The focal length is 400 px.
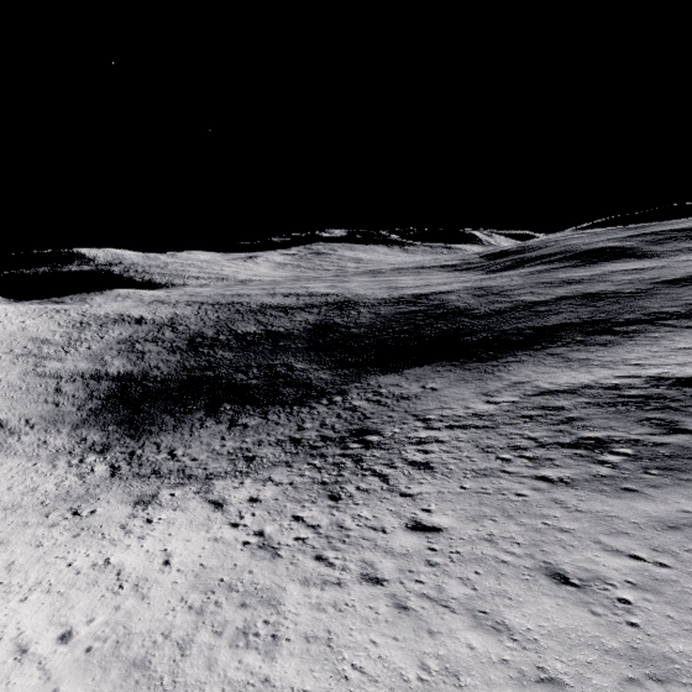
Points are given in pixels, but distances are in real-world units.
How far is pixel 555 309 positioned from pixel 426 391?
2535 cm

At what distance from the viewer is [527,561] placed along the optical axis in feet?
35.1

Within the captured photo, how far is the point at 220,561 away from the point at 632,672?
12.5 metres

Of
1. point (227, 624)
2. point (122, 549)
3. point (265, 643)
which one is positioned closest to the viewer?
point (265, 643)

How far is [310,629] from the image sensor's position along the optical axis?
381 inches

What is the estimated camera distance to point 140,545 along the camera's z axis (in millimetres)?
17137

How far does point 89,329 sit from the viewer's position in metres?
74.8

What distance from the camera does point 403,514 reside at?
15059mm

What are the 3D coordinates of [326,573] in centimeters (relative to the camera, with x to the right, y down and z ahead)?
(-59, 716, 1207)

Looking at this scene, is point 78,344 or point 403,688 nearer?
point 403,688

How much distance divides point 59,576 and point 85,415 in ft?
121

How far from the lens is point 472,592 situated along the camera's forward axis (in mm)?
9916

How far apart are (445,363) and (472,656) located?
112 feet

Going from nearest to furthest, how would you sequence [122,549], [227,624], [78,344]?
[227,624] < [122,549] < [78,344]

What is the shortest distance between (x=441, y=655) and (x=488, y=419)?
17.4 m

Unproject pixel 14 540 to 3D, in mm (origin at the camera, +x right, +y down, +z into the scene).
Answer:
(-16976, 10032, 20164)

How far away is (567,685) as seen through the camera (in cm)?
693

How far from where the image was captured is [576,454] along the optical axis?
16.8 metres

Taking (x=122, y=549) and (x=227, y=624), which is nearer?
(x=227, y=624)

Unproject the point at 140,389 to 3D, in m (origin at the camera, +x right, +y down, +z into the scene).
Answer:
(-26.85, 5.91, 52.01)

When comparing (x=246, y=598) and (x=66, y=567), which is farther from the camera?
(x=66, y=567)

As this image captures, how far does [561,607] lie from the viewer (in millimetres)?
8817

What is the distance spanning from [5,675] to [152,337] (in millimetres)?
67100
